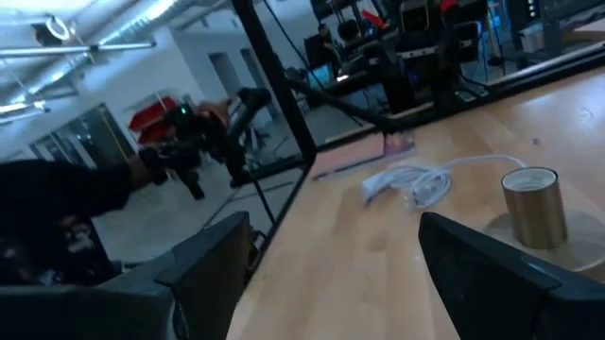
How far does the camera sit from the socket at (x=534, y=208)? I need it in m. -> 0.258 meters
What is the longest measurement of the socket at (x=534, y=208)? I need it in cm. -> 7.3 centimeters
